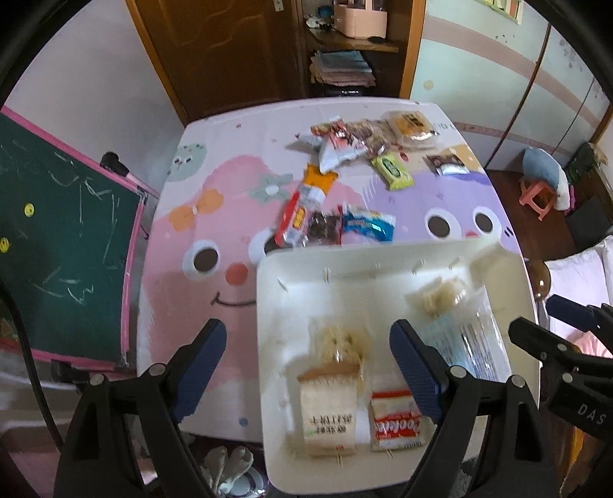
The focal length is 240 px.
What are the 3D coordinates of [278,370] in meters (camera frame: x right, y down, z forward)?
(-0.030, 0.125, 0.246)

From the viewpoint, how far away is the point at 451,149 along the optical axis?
382 millimetres

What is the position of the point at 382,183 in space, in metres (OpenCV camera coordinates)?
(0.126, -0.124, 0.355)

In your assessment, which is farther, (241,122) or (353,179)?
(241,122)

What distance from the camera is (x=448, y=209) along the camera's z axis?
1.079 feet

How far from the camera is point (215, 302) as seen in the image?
0.304 metres

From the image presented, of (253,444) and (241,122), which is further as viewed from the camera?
(241,122)

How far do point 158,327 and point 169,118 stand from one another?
4.821 ft

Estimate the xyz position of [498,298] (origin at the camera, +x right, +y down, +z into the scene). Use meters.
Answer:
(0.265, 0.053, 0.240)

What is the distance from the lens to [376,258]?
249 millimetres

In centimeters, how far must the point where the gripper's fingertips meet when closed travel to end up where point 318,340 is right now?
13.8

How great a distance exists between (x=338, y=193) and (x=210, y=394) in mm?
346

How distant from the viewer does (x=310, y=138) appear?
1.161 feet

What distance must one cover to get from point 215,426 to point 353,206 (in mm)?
370

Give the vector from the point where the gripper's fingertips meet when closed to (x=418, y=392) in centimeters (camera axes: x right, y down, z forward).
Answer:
(4.6, 1.8, -5.5)

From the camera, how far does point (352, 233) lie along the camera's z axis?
323 millimetres

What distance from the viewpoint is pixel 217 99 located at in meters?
1.203

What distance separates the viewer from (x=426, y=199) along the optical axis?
0.338 m

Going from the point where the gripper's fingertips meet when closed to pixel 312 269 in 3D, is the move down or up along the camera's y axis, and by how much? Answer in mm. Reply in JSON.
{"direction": "up", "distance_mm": 24}

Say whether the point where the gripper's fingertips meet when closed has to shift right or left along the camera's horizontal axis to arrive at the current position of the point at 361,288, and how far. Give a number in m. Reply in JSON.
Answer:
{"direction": "right", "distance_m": 0.072}

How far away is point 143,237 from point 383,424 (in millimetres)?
1011

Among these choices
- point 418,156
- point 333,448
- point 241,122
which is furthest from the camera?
point 241,122

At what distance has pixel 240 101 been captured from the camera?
4.095 feet

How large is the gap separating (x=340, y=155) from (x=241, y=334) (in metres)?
0.295

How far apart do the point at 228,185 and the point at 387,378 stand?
0.382 metres

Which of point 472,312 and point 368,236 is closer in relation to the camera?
point 472,312

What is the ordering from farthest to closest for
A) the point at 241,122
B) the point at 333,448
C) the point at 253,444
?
1. the point at 241,122
2. the point at 253,444
3. the point at 333,448
